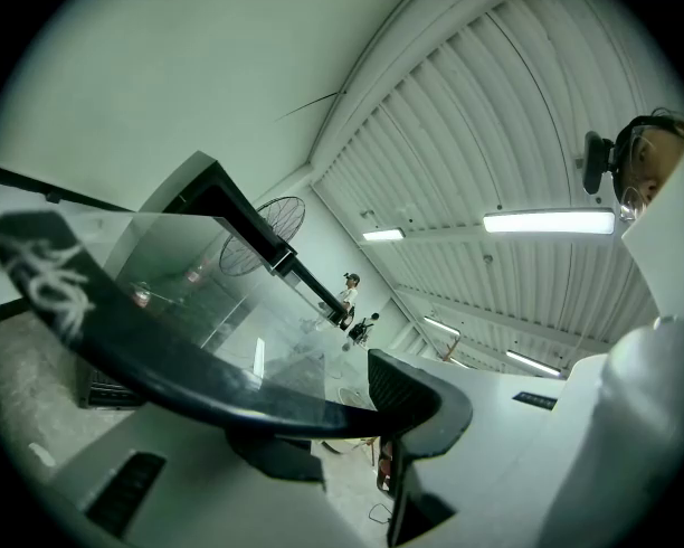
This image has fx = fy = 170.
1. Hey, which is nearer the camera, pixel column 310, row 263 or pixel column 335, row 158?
pixel column 335, row 158
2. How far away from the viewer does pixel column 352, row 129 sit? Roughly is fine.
about 1.8m
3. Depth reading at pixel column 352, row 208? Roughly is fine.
about 3.5m
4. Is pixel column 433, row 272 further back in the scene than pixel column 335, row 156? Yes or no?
yes
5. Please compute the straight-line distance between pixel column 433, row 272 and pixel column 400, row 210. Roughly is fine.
about 1.4m
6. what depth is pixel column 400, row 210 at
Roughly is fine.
about 2.5m
